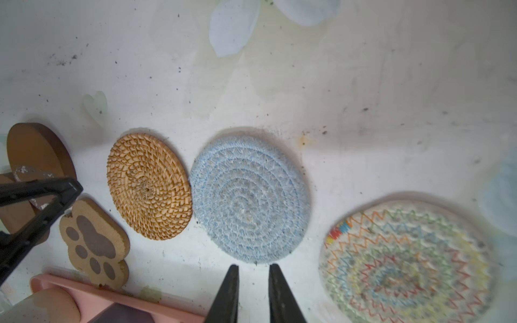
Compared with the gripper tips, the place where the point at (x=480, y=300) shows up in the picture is lower.
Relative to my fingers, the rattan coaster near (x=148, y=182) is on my left.
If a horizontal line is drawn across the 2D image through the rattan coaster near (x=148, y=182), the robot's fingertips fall below it.
